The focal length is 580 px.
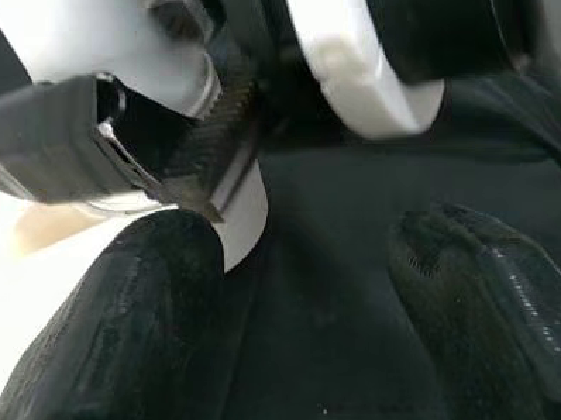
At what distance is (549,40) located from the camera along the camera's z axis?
0.267ft

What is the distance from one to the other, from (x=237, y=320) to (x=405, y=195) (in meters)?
0.059

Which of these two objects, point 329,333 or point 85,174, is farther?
point 329,333

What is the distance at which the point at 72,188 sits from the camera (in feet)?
0.360

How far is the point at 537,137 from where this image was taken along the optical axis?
0.171 metres

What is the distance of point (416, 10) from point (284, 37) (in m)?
0.020

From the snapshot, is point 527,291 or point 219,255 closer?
point 527,291

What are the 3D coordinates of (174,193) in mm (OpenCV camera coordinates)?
(-19, -3, 100)

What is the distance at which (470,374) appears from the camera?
75mm

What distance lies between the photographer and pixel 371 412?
132mm

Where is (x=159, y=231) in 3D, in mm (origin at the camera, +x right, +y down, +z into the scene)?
(-18, 3, 84)

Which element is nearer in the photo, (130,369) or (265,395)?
(130,369)

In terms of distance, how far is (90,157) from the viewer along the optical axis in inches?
3.84

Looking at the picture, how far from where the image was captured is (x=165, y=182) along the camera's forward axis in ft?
0.326

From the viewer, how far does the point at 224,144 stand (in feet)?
0.322

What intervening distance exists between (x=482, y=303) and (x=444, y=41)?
39 millimetres

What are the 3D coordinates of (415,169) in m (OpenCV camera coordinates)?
(0.039, -0.012, 0.171)

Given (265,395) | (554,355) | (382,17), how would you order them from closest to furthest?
1. (554,355)
2. (382,17)
3. (265,395)

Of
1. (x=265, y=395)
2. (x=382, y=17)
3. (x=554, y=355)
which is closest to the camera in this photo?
(x=554, y=355)

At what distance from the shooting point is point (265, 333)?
0.150 meters

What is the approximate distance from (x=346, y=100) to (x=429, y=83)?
0.015 metres

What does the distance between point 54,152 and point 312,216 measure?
8.7cm
